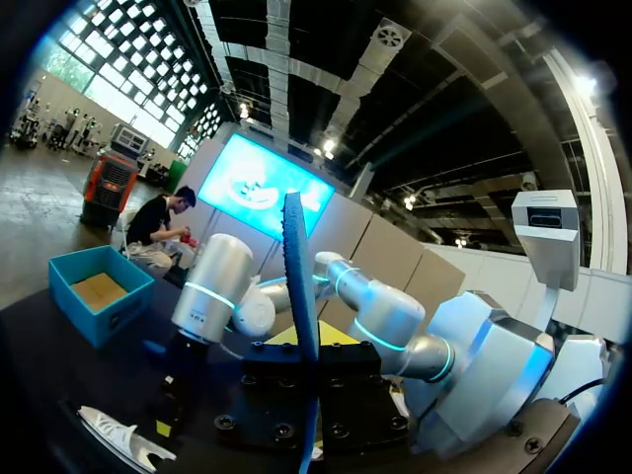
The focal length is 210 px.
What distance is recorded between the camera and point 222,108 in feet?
24.34

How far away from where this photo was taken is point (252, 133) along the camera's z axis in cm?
800.7

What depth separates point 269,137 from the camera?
8.19 metres

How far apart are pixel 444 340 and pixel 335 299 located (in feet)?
6.08

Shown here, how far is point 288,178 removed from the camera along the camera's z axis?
5.614ft

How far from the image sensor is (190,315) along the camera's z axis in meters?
0.27

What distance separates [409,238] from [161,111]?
8.85m

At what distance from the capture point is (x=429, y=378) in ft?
1.26

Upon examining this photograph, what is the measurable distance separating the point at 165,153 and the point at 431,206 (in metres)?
10.86

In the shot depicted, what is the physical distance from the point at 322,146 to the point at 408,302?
26.378 ft

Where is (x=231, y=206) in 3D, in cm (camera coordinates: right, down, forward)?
(-69.0, -29.2, 163.0)

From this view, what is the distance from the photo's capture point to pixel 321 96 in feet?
16.55

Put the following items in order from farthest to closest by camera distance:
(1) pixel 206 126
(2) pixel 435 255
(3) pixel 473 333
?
(1) pixel 206 126
(2) pixel 435 255
(3) pixel 473 333

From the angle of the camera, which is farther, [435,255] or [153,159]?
[153,159]

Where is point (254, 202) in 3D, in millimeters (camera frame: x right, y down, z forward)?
(-502, -326, 1675)

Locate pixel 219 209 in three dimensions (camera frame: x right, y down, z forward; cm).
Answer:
(-79.2, -26.8, 160.9)

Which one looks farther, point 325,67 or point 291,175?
point 325,67

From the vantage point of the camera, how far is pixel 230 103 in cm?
716.5

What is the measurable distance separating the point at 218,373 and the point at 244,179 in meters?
1.46

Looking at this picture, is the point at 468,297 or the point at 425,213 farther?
the point at 425,213

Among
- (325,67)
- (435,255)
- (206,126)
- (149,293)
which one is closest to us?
(149,293)

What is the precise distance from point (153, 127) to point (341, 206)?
8.02 meters

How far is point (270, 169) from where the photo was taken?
165.9cm
